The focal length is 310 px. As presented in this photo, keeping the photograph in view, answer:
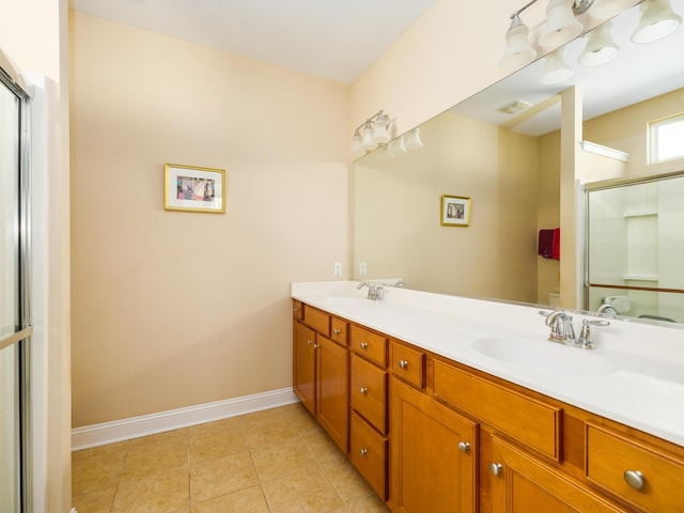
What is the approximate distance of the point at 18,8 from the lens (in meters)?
1.16

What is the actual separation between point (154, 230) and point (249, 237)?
613 millimetres

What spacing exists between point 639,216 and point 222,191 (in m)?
2.21

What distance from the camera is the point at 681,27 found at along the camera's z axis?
903 mm

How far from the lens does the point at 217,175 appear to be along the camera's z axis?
2.21m

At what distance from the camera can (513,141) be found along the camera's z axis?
144cm

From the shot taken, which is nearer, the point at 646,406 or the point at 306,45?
the point at 646,406

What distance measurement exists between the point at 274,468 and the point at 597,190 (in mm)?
1994

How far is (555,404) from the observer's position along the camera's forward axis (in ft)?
2.36

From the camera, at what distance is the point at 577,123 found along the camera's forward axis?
1.16 meters

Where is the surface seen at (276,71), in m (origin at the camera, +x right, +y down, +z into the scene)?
(-0.51, -1.45, 2.40)

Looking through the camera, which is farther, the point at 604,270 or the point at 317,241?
the point at 317,241

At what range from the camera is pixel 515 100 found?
1.39 metres

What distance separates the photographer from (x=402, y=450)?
1.21 meters

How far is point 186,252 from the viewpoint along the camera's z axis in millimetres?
2135

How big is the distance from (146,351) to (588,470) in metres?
2.29

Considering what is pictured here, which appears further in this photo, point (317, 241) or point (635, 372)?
point (317, 241)

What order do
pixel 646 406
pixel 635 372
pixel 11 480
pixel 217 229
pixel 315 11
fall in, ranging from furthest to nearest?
pixel 217 229 > pixel 315 11 > pixel 11 480 > pixel 635 372 > pixel 646 406

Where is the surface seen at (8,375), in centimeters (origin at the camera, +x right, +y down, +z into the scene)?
(-116, 41, 107)

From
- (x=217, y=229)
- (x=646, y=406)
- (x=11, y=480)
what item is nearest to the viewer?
(x=646, y=406)

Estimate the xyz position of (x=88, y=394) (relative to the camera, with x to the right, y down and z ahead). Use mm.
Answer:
(-1565, 853, 1901)

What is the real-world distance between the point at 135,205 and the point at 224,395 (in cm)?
145

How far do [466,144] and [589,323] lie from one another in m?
1.05
